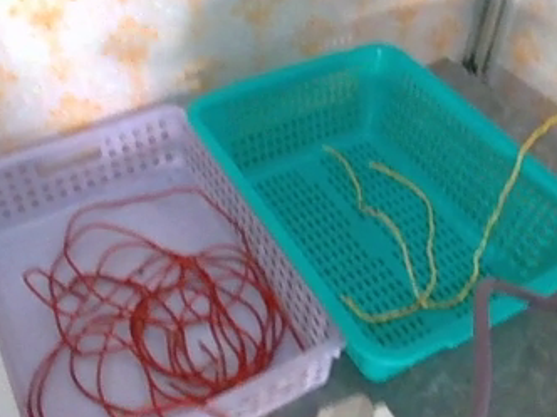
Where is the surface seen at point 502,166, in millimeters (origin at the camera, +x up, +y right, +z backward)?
(40, 217, -637)

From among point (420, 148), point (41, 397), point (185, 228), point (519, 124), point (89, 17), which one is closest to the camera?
point (41, 397)

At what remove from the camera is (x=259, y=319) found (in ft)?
2.00

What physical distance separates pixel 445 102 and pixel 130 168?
1.118 feet

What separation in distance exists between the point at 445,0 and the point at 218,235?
0.44m

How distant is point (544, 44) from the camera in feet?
2.79

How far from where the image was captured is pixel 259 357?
58.3cm

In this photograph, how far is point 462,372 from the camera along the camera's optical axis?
58.0cm

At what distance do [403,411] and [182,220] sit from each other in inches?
11.51

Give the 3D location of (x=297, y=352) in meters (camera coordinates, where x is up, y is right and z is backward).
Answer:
(-0.129, 0.017, -0.588)

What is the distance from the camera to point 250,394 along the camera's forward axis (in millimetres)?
479

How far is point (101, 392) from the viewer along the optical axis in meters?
0.55

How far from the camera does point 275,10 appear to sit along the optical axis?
28.27 inches

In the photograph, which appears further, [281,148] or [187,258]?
[281,148]

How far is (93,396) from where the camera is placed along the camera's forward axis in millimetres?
551

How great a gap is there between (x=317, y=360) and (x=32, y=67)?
1.218 feet

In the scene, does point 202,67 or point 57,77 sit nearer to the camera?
point 57,77

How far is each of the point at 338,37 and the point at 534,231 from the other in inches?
13.12

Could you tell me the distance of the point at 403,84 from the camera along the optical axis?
2.397 feet

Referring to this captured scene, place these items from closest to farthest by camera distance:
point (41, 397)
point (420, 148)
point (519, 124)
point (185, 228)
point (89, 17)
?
point (41, 397) < point (89, 17) < point (185, 228) < point (420, 148) < point (519, 124)

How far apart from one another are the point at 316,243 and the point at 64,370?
0.880ft

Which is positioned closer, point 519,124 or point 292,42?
point 292,42

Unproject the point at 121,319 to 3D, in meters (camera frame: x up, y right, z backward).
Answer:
(-0.101, -0.143, -0.602)
